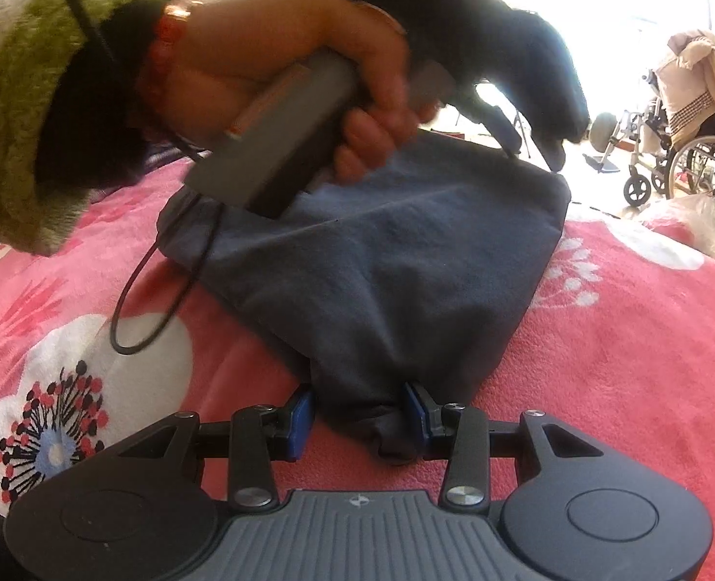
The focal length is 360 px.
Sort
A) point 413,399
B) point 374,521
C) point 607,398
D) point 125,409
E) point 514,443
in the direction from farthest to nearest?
point 125,409, point 607,398, point 413,399, point 514,443, point 374,521

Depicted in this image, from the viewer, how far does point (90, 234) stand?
0.347 metres

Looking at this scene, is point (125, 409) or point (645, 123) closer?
point (125, 409)

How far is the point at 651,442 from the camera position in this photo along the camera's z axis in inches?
4.21

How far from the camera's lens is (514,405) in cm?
13.6

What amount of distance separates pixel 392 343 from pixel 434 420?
41mm

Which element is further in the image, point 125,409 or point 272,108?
point 125,409

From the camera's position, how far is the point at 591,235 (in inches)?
8.90

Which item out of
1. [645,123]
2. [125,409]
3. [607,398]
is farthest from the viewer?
[645,123]

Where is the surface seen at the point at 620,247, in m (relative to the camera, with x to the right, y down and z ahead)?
(0.190, -0.034, 0.212)

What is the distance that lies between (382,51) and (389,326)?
101mm

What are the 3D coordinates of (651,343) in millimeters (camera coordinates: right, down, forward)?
(158, 26, 146)

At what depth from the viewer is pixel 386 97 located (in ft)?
0.394

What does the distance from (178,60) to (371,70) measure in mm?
68

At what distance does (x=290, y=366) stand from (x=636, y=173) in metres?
1.734

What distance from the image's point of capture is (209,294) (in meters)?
0.216

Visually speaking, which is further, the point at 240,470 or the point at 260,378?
the point at 260,378

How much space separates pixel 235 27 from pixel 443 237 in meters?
0.123

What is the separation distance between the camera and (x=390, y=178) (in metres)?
0.201

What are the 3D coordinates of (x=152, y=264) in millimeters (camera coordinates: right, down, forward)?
(-165, -23, 260)

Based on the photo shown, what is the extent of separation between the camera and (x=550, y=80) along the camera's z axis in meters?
0.126

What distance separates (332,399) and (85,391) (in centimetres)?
16.2

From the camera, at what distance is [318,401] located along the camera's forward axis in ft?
0.406
